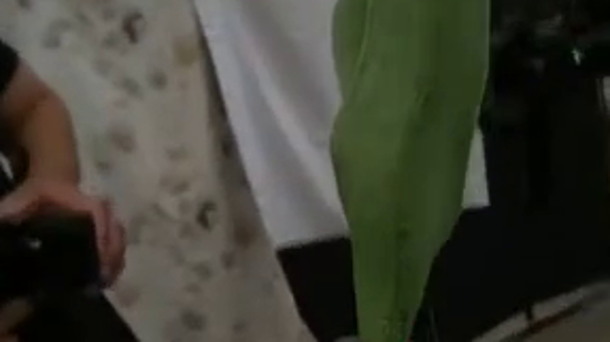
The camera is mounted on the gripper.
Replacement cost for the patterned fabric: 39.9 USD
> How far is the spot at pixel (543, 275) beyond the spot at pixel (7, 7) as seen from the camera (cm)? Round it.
84
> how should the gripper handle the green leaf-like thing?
gently, without creasing it
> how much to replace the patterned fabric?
39.9 USD
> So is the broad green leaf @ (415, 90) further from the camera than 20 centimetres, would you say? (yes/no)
No.
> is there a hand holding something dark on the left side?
Yes, a hand on the left is holding a dark object.
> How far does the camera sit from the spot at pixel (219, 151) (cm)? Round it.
221
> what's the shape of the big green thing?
It's long and broad, narrowing toward the bottom.
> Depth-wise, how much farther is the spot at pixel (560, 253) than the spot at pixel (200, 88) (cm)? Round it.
68
